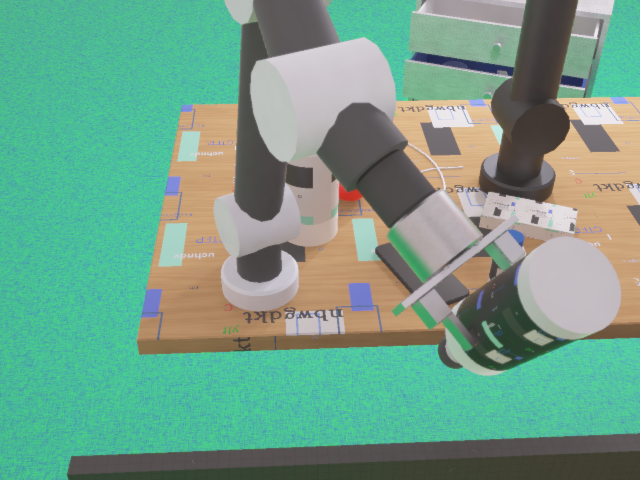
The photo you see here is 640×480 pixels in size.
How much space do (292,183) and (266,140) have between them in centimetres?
45.3

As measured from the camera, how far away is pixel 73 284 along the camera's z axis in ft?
7.70

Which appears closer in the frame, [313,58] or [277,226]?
[313,58]

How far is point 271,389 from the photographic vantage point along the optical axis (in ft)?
6.62

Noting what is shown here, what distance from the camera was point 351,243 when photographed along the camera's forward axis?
3.697 feet

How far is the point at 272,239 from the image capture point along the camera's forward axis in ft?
3.13

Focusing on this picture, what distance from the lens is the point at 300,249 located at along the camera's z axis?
1.11 m

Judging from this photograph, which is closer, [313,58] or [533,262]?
[533,262]

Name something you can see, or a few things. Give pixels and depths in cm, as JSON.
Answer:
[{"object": "bottle", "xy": [535, 307], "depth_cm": 46.5}]

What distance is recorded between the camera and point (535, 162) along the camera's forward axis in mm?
1189

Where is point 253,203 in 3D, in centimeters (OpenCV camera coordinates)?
(-8.0, -4.4, 91.0)

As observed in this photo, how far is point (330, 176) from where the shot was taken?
1.06 metres

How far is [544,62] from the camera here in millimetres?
1084

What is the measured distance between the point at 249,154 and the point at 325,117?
312mm

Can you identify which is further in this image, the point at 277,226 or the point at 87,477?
the point at 277,226

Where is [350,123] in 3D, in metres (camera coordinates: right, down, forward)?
(0.023, -0.086, 0.559)

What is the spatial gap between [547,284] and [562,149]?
37.41 inches

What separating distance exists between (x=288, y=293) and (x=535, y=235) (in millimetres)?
397
